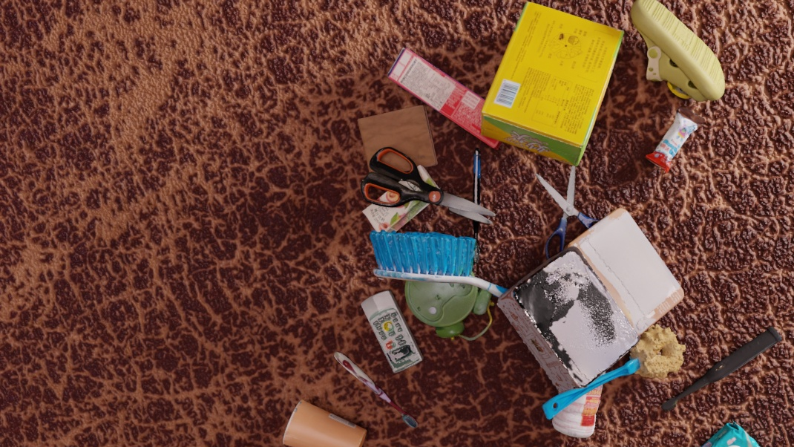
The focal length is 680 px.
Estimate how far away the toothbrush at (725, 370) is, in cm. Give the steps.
Opposite edges: (661, 408), (778, 332)
Physical size across the view ≈ 22.0 cm
Apparent size = sqrt((778 - 661)^2 + (408 - 332)^2) = 140 px
Depth = focal length * physical size / apparent size = 680 * 22.0 / 140 = 106.9 cm
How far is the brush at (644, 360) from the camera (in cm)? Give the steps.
Opposite edges: (549, 419), (672, 332)
Physical size across the view ≈ 23.1 cm
Apparent size = sqrt((672 - 549)^2 + (419 - 332)^2) = 151 px
Depth = focal length * physical size / apparent size = 680 * 23.1 / 151 = 104.0 cm
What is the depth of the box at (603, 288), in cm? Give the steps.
Opposite edges: (530, 351), (659, 254)
Physical size across the view ≈ 24.2 cm
Apparent size = sqrt((659 - 530)^2 + (351 - 254)^2) = 161 px
Depth = focal length * physical size / apparent size = 680 * 24.2 / 161 = 102.2 cm
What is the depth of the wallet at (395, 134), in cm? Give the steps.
Opposite edges: (363, 149), (431, 135)
Physical size across the view ≈ 11.4 cm
Apparent size = sqrt((431 - 363)^2 + (149 - 135)^2) = 69 px
Depth = focal length * physical size / apparent size = 680 * 11.4 / 69 = 112.3 cm
